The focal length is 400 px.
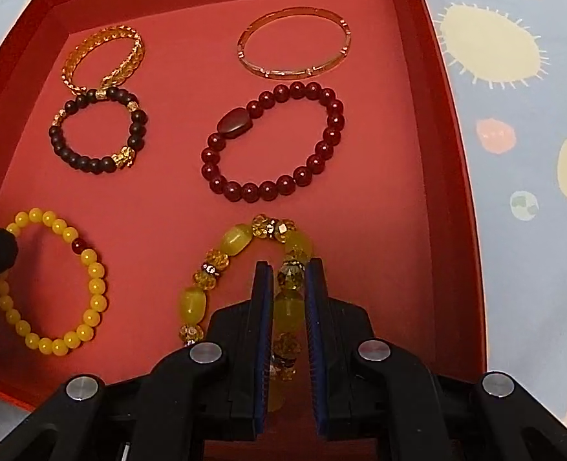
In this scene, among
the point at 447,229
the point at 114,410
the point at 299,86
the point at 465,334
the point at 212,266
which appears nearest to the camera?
the point at 114,410

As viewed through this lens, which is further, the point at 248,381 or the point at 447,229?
the point at 447,229

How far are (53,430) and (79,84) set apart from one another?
22.5 cm

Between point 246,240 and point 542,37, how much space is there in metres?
0.198

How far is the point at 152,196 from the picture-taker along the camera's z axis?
178 mm

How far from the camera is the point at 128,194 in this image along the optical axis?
0.181 m

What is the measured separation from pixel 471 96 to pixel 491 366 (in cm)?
12.2

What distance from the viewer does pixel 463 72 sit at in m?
0.173

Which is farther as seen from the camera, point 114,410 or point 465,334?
point 465,334

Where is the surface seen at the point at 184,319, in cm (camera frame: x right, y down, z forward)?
(-3.8, 3.5, 15.2)

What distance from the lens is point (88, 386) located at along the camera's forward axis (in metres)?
0.070

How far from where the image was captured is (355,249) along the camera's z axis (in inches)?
6.01

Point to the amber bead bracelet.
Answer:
(244,278)

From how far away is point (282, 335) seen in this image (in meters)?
0.142

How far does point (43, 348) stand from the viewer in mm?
154

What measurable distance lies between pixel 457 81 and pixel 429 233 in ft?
0.267

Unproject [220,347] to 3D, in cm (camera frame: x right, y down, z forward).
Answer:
(-1.3, 2.5, 8.3)

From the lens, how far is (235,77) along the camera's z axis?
0.196 metres
